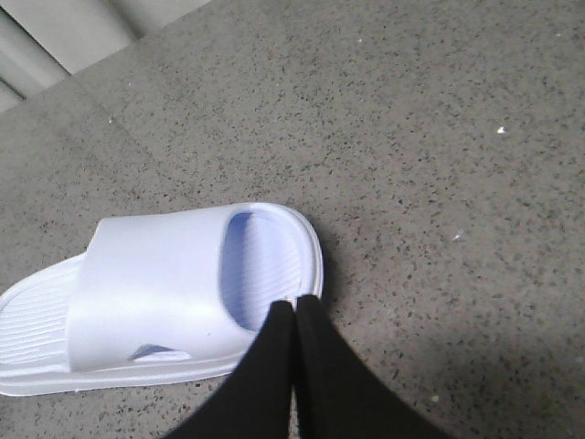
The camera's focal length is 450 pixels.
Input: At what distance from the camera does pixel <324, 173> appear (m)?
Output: 0.287 m.
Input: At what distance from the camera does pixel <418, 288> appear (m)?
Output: 0.219 m.
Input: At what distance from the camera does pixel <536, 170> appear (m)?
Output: 0.228 m.
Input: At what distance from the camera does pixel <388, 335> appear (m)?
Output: 0.212 m.
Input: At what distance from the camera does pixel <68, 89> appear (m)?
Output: 0.527 m.
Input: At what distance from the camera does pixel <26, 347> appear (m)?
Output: 0.287 m.
